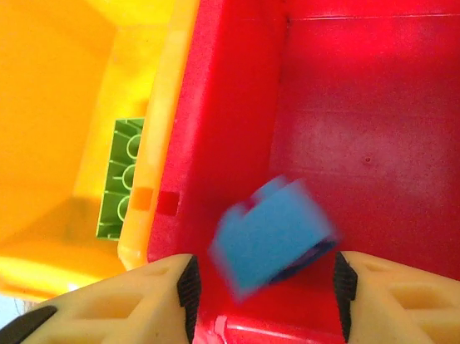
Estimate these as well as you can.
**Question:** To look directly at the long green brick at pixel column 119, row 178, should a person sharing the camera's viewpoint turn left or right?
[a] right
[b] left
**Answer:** b

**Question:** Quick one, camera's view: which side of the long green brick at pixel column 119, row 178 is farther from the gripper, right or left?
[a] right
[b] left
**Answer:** b

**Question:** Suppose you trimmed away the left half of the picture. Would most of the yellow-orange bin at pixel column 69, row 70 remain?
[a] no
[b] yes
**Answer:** a

